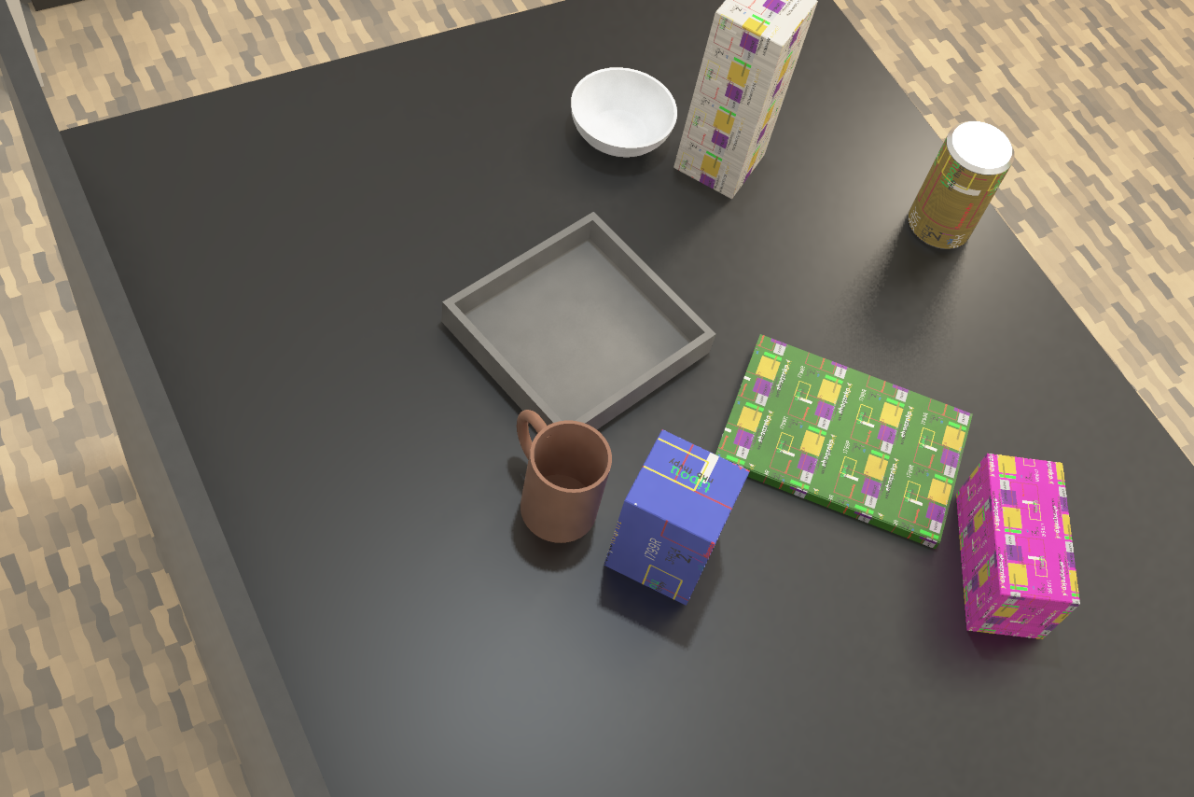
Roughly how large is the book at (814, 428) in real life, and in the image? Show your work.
Physical span ≈ 20.7 cm
Endpoints: (736, 399), (954, 481)
Span in the image = sqrt((954 - 736)^2 + (481 - 399)^2) = 233 px
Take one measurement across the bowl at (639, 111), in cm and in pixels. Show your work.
Physical span ≈ 10.6 cm
Endpoints: (572, 111), (676, 111)
Span in the image = 676 - 572 = 104 px
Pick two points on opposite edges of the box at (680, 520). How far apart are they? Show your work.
Physical span ≈ 7.6 cm
Endpoints: (628, 495), (718, 538)
Span in the image = sqrt((718 - 628)^2 + (538 - 495)^2) = 100 px
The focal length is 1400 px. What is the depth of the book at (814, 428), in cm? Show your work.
Depth = focal length * physical span / span in the image = 1400 * 20.7 / 233 = 124.4 cm
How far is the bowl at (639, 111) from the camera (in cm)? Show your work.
Depth = focal length * physical span / span in the image = 1400 * 10.6 / 104 = 142.7 cm
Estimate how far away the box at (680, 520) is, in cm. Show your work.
Depth = focal length * physical span / span in the image = 1400 * 7.6 / 100 = 106.4 cm
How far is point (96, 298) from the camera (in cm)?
105.1
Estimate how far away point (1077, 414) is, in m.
1.317
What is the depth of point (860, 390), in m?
1.284
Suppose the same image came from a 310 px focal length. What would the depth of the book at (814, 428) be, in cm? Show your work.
Depth = focal length * physical span / span in the image = 310 * 20.7 / 233 = 27.5 cm
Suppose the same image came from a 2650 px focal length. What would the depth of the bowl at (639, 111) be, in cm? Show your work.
Depth = focal length * physical span / span in the image = 2650 * 10.6 / 104 = 270.1 cm
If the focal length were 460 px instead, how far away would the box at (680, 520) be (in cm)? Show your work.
Depth = focal length * physical span / span in the image = 460 * 7.6 / 100 = 35.0 cm
